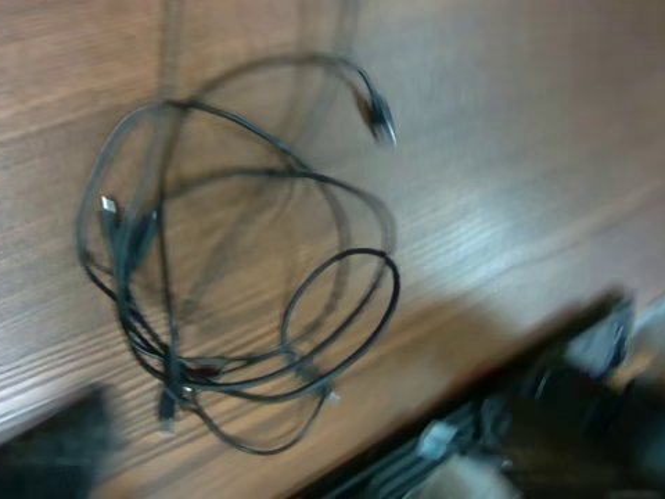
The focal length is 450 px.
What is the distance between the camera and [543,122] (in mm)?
404

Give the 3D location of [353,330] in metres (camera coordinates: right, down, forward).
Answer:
(0.017, 0.068, 0.376)

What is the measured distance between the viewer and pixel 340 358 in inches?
14.90

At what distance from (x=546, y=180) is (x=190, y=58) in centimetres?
33.5

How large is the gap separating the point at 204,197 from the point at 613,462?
39.2cm

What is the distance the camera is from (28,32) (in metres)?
0.218

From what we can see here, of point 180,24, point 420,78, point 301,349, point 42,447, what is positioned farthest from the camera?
point 301,349

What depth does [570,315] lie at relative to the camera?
1.699ft

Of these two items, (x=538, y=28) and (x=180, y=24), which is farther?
(x=538, y=28)

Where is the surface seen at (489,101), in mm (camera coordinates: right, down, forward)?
(127, -120, 369)

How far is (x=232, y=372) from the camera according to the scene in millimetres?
333

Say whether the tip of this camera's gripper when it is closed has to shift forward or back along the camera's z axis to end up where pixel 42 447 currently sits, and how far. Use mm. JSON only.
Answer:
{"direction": "back", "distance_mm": 32}

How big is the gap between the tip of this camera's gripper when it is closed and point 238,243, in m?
0.222

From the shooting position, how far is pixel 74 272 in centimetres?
26.1

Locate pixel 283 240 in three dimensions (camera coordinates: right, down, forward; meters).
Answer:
(-0.035, -0.006, 0.320)

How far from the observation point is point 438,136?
13.99 inches

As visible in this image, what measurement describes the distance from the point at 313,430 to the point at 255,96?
0.913 ft

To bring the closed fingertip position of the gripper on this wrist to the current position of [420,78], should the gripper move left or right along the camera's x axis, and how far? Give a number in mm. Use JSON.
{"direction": "right", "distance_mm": 69}

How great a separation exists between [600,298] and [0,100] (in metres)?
0.594

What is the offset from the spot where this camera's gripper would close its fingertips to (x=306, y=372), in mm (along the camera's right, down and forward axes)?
(-16, 66, 271)

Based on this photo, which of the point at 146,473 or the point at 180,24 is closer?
the point at 180,24

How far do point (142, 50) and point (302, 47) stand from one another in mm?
98

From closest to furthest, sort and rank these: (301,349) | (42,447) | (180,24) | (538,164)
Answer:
(42,447) < (180,24) < (301,349) < (538,164)

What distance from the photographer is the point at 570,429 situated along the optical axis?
0.435 metres

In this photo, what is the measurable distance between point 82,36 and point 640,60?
1.576ft

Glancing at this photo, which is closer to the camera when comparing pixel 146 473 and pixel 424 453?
pixel 146 473

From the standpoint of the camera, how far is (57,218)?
24.9 cm
